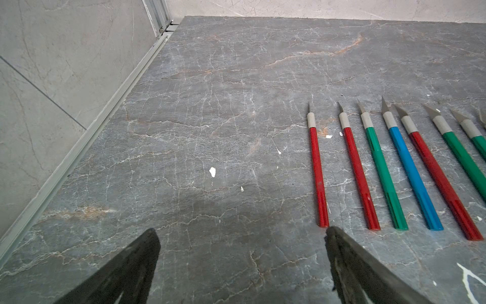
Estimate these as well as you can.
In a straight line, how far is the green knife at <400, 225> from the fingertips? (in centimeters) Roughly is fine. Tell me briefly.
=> About 13 cm straight-line.
